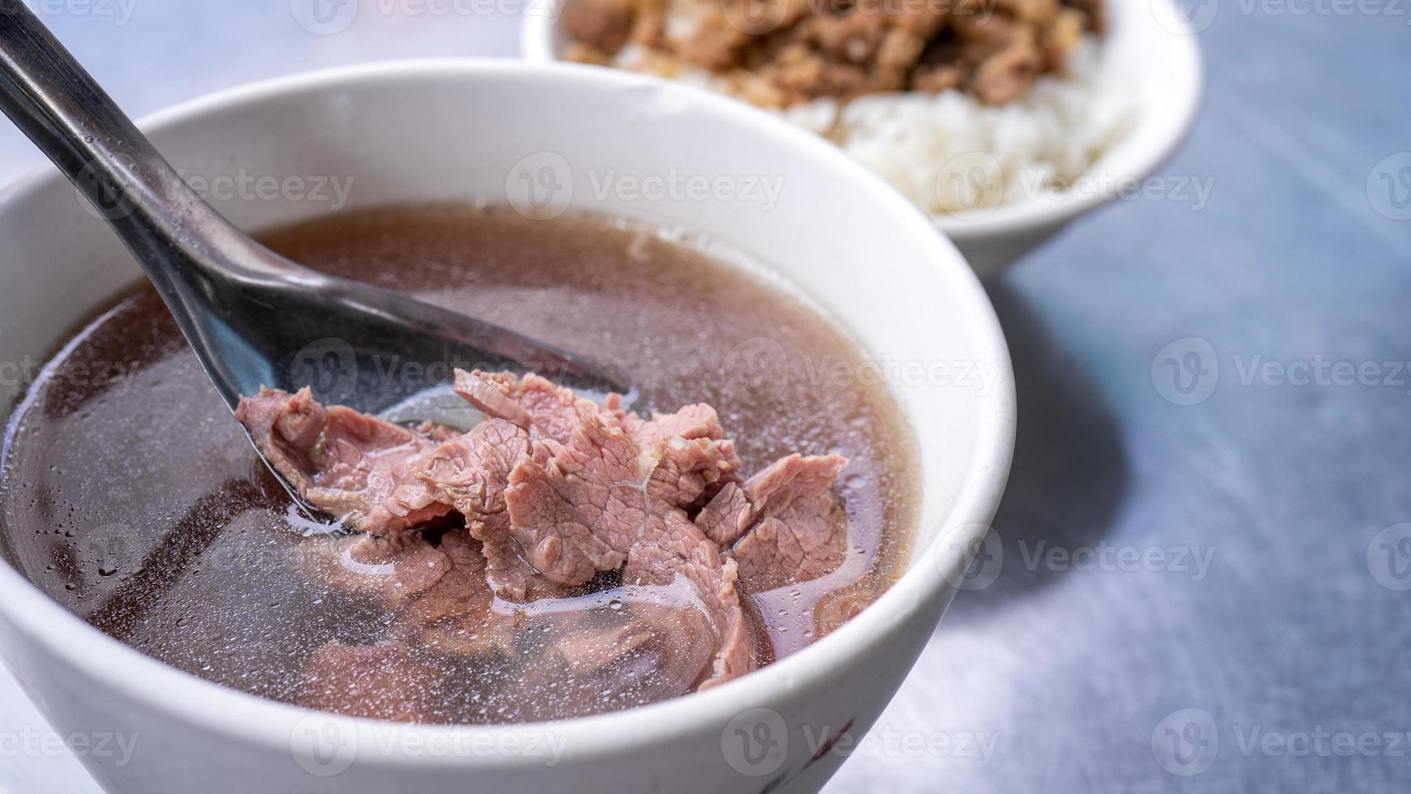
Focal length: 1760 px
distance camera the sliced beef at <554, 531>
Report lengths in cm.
20.9 cm
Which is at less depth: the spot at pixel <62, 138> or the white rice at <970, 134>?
the spot at pixel <62, 138>
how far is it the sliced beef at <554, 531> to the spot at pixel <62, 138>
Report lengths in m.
0.081 m
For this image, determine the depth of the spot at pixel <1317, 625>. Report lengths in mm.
290 mm
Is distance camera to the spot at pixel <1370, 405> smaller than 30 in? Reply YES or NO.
YES
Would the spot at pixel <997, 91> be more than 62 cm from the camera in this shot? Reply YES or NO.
NO
